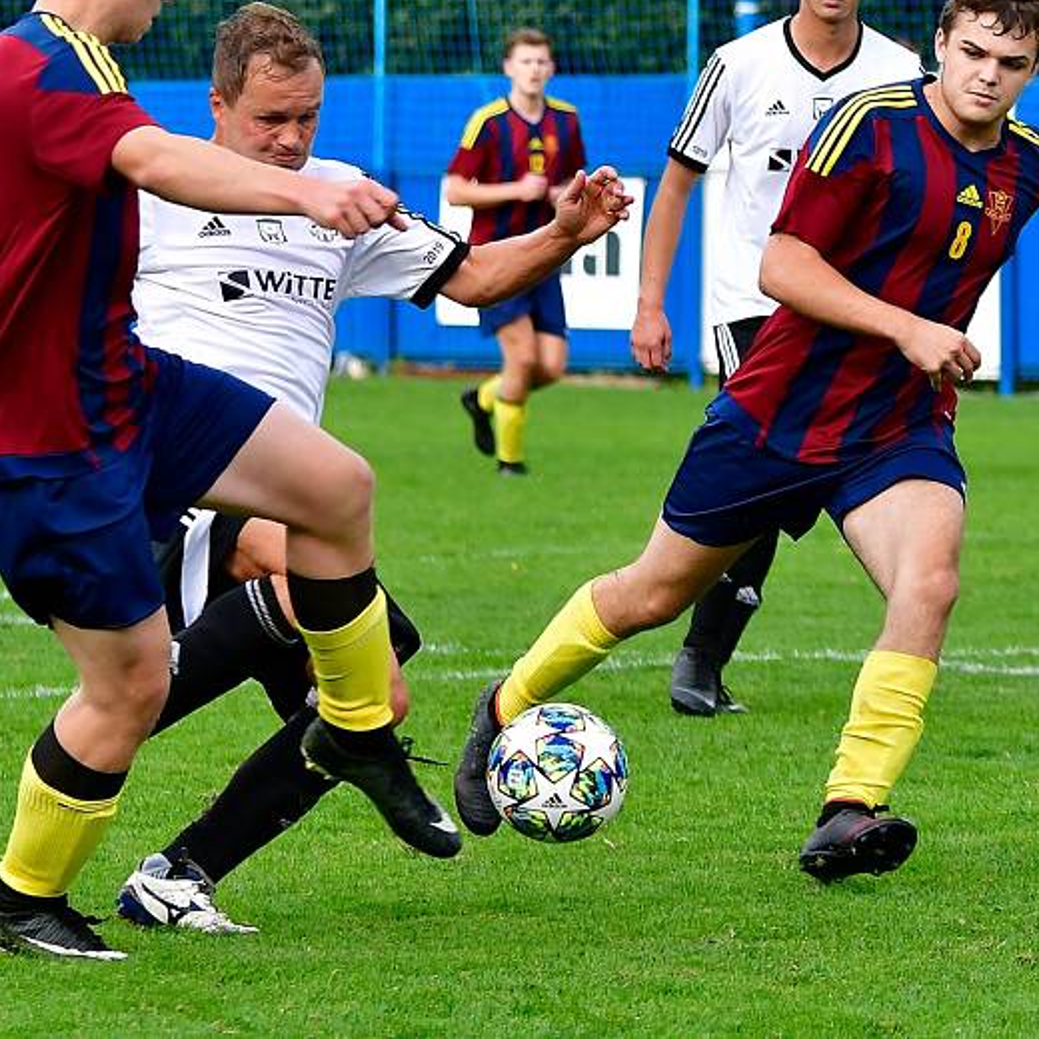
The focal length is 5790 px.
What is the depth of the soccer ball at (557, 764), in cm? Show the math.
Endpoints: (487, 773), (629, 773)
Actual span ≈ 27.9 cm
Span in pixels = 629 - 487 = 142 px
Distance = focal length × actual span / span in pixels = 5790 × 27.9 / 142 = 1137.6 cm
